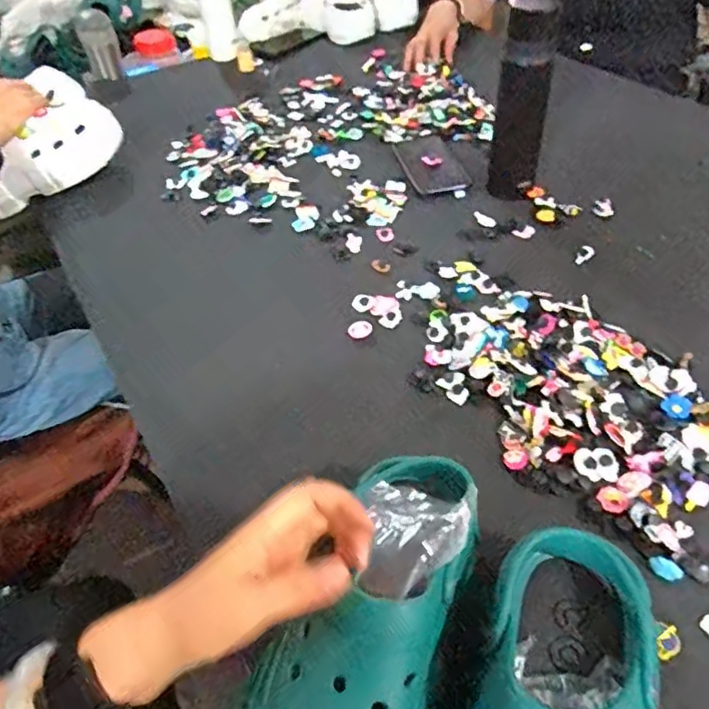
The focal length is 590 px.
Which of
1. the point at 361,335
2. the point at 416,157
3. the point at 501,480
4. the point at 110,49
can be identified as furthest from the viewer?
the point at 110,49

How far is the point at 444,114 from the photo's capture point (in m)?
0.966

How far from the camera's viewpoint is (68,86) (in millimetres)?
939

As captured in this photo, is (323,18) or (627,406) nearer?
(627,406)

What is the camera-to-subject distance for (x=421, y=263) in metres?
0.717

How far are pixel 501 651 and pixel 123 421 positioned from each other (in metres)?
0.843

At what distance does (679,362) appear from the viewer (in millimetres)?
578

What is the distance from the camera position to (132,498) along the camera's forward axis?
100.8 cm

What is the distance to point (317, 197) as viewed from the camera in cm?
84.6

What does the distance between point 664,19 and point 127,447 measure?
4.398ft

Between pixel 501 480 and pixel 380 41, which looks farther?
pixel 380 41

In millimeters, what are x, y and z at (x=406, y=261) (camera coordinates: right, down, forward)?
(64, -115, 727)

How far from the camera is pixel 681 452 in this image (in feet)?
1.667

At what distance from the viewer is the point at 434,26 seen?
1160 millimetres

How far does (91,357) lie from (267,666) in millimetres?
820

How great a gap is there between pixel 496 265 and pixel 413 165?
25.2 cm

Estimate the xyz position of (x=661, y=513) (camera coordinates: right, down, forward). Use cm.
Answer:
(24.5, 12.7, 46.9)

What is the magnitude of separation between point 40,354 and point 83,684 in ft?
2.668

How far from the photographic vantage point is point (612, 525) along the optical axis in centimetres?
46.8

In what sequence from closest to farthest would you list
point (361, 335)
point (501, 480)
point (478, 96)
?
point (501, 480), point (361, 335), point (478, 96)

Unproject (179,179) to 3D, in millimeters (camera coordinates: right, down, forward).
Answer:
(-270, -269, 904)

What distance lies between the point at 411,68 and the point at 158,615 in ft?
3.594

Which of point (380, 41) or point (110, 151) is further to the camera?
point (380, 41)
